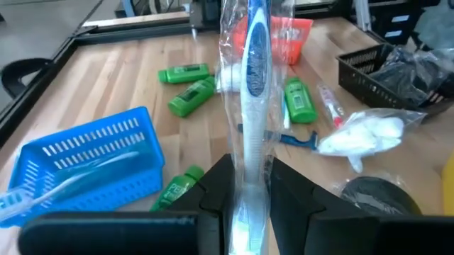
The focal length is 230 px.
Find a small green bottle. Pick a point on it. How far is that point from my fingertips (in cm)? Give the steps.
Where the fingertips would meet: pixel (249, 169), depth ≈ 11.0 cm
Small green bottle: pixel (185, 74), depth ≈ 43.1 cm
Forward = object depth - fingertip depth = 43.1 - 11.0 = 32.1 cm
Right of the fingertips ≈ -9.0 cm
Down from the fingertips ≈ -12.3 cm
Distance = sqrt(forward^2 + right^2 + down^2) = sqrt(32.1^2 + (-9.0)^2 + (-12.3)^2) = 35.5 cm
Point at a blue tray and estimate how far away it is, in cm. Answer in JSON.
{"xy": [89, 144], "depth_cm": 30.4}
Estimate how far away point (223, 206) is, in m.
0.06
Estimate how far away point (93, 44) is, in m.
0.61
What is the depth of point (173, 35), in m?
0.62
